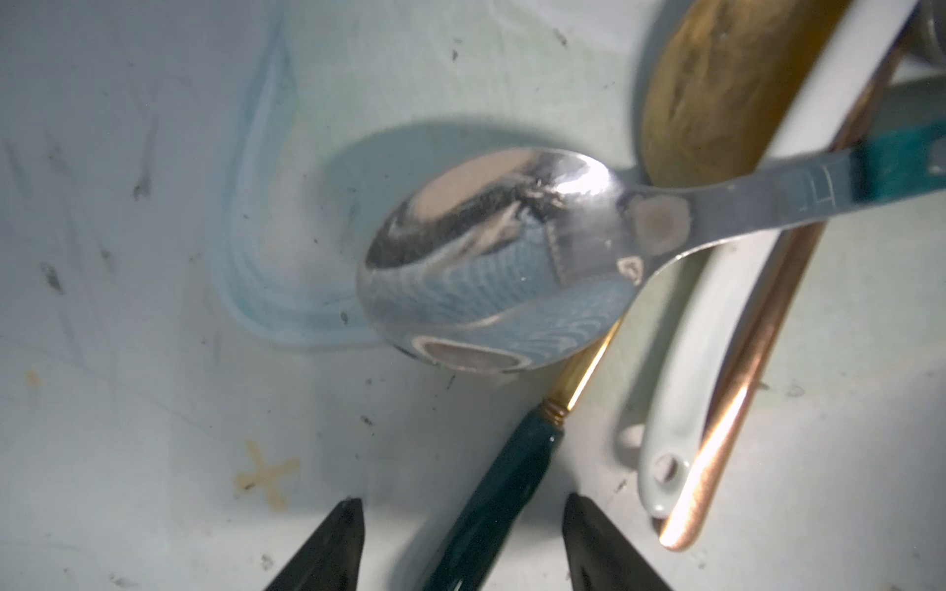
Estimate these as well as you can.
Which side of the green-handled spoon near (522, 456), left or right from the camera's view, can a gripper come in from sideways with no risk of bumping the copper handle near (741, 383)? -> left
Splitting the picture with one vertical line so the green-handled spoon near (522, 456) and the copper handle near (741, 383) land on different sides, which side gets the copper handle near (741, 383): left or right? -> right
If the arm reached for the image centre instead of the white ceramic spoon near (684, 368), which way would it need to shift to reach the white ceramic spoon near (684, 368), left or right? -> right
